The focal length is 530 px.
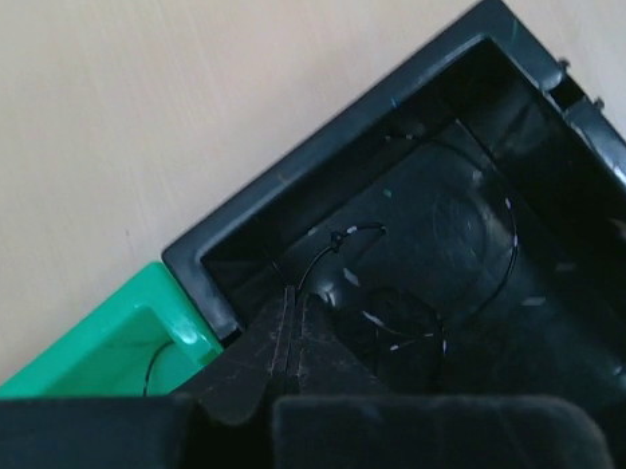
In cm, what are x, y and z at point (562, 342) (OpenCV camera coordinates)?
(9.8, 4.2, 20.3)

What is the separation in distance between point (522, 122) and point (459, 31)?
37 millimetres

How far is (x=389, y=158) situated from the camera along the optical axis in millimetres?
211

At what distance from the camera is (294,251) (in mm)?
222

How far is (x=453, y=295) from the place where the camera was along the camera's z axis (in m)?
0.211

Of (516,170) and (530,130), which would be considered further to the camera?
(516,170)

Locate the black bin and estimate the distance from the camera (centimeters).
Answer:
[329, 158], 14.9 centimeters

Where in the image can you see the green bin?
(126, 347)

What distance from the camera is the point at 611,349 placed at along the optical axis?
200mm

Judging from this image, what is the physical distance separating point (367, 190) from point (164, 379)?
12.2 centimetres

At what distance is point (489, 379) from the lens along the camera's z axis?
20.7 cm

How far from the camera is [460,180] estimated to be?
21.2 centimetres

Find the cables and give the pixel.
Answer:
[350,232]

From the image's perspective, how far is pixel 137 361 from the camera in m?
0.222

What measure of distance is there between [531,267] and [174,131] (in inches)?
6.46

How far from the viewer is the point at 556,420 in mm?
32

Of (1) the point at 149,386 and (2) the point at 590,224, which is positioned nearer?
(2) the point at 590,224

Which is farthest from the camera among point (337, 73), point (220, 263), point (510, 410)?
point (337, 73)

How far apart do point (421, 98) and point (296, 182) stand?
4.5 cm

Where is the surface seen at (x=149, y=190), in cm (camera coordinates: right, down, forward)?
(-7.5, -2.0, 24.0)
